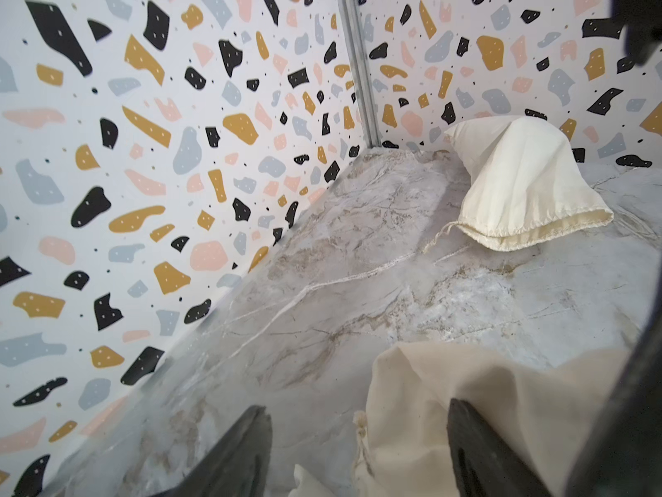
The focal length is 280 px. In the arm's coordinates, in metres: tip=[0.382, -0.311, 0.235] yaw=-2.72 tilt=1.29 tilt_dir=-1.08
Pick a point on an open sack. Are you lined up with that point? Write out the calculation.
Open sack: pixel (522, 189)
Going straight down, the gripper lands: below the image
Gap right in the image ≈ 0.196 m
Gap up in the image ≈ 0.302 m
Image right, in the arm's axes = (cos(yaw), sin(yaw)) = (cos(-2.72), sin(-2.72)) = (-0.912, -0.409)
Image up, in the arm's axes = (-sin(yaw), cos(yaw)) = (0.409, -0.912)
Move = gap right × image right + gap up × image up = 0.196 × (-0.912, -0.409) + 0.302 × (0.409, -0.912) = (-0.055, -0.356) m
New position = tip + move = (0.382, -0.311) + (-0.055, -0.356) = (0.327, -0.667) m
Distance to move = √((-0.055)² + (-0.356)²) = 0.360 m
Lined up (within 0.02 m)? 0.360 ≥ 0.02, so no
